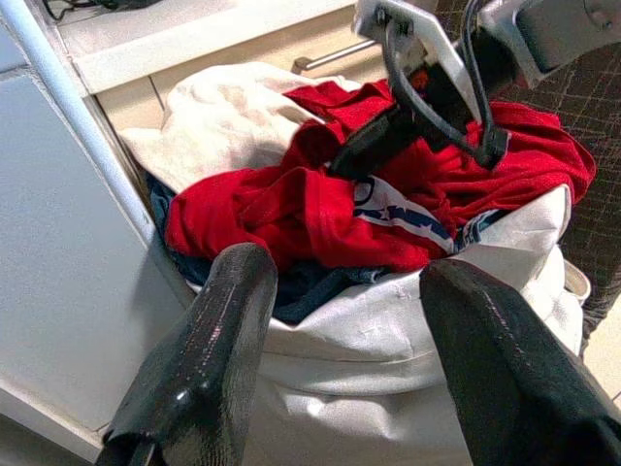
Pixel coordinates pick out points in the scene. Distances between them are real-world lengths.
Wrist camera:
distance from pixel (x=295, y=402) to pixel (x=245, y=408)?
Approximately 243 millimetres
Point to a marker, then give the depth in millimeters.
No marker in this image
